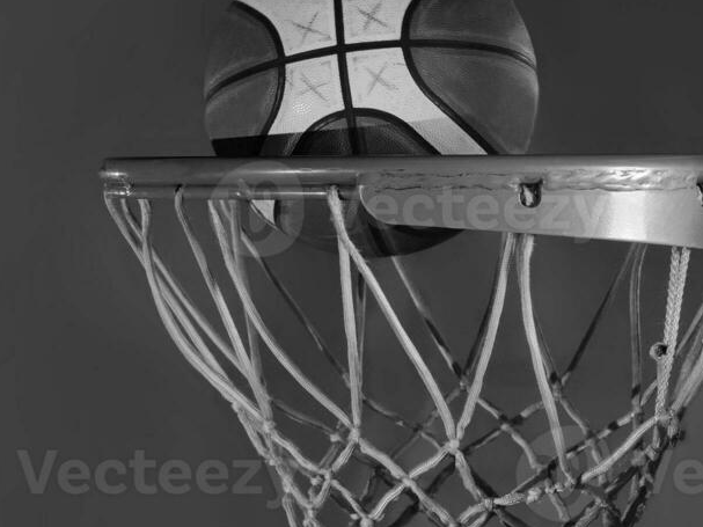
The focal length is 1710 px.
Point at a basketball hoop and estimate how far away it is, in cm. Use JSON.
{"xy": [453, 460], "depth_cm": 122.3}
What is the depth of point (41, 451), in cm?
151.0
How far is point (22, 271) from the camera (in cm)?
151.2
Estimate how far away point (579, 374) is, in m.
1.475
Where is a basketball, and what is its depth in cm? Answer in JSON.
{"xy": [370, 67], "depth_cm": 120.2}
